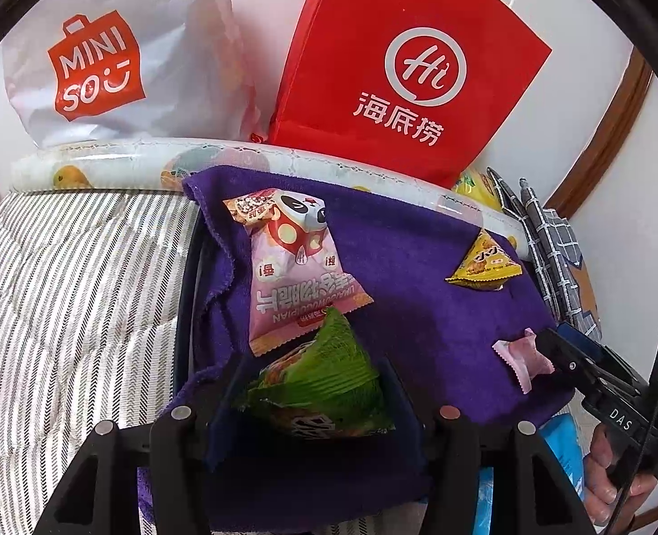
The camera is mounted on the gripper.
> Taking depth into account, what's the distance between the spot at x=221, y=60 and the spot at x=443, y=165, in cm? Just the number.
24.9
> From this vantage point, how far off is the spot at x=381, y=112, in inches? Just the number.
9.2
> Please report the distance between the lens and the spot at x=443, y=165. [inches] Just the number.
11.1
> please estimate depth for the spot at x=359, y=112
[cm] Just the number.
23.2
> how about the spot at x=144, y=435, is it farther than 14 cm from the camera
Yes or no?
no
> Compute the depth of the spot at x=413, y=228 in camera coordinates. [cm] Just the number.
24.6
